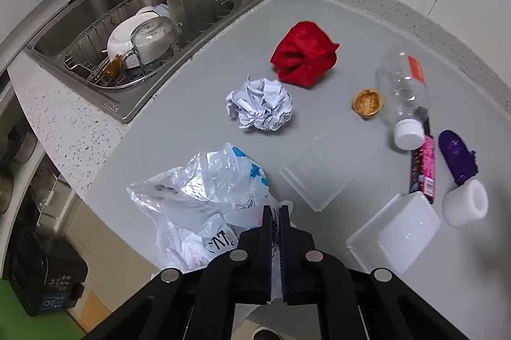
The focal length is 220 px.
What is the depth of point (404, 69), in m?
0.198
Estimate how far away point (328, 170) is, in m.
0.197
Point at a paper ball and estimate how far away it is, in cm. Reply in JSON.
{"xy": [261, 104], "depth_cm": 17.4}
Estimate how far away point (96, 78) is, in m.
0.241
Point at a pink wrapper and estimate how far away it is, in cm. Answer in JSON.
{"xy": [426, 166], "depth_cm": 18.6}
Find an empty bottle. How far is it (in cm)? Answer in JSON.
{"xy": [403, 95], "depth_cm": 19.2}
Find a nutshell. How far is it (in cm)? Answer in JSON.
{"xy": [367, 103], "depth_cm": 22.7}
